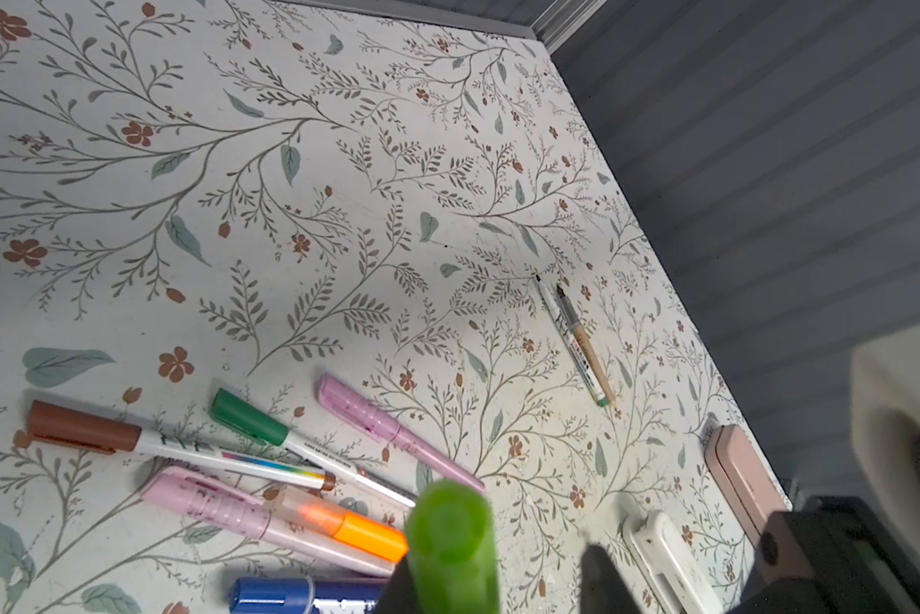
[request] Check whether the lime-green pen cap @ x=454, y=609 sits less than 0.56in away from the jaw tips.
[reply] No
